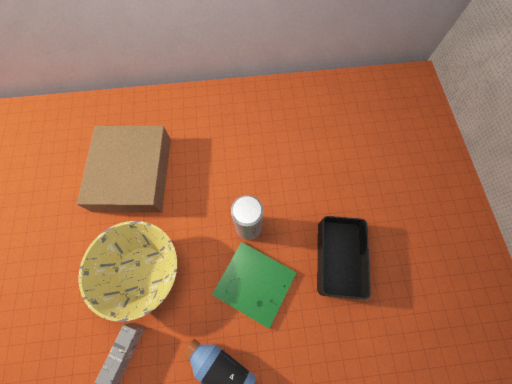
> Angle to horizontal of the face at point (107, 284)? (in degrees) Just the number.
61
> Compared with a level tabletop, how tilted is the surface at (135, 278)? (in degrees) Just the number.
0
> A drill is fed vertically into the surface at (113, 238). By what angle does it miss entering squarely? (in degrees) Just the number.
62
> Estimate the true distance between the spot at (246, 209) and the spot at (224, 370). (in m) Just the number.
0.258
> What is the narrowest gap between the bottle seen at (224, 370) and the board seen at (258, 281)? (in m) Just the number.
0.066
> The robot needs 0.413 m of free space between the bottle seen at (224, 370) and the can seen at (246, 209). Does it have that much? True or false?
False
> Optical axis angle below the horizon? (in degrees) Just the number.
70
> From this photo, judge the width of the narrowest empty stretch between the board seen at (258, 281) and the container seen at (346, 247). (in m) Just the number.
0.041
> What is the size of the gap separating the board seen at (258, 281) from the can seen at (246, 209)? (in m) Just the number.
0.007
